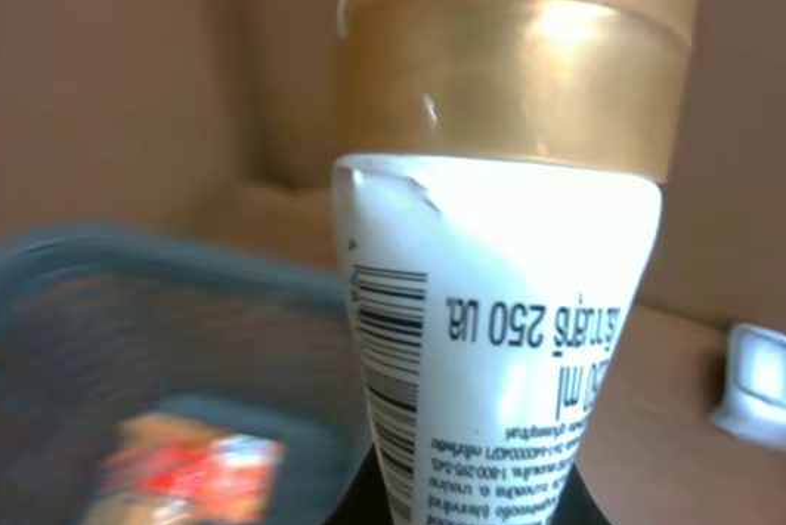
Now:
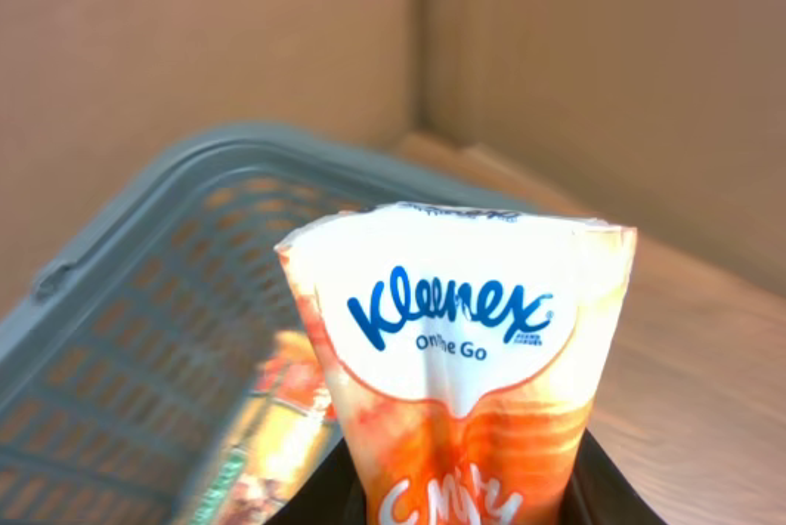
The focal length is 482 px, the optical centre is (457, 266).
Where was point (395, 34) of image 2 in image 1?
[215, 91]
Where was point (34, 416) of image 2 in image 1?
out of view
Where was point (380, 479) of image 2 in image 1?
moved
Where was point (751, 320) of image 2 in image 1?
hidden
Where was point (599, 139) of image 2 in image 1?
hidden
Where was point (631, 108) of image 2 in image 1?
hidden
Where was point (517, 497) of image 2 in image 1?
out of view
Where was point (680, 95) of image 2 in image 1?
hidden
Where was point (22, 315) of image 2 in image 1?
out of view
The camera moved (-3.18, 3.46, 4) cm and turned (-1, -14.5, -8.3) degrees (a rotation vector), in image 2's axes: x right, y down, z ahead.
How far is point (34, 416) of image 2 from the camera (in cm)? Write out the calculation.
Same point in image 1: out of view, so can't triangulate
Depth by eye ~ 30.0 cm
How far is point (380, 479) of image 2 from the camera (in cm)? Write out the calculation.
Same point in image 1: it moved, so can't triangulate
Depth by eye ~ 6.6 cm
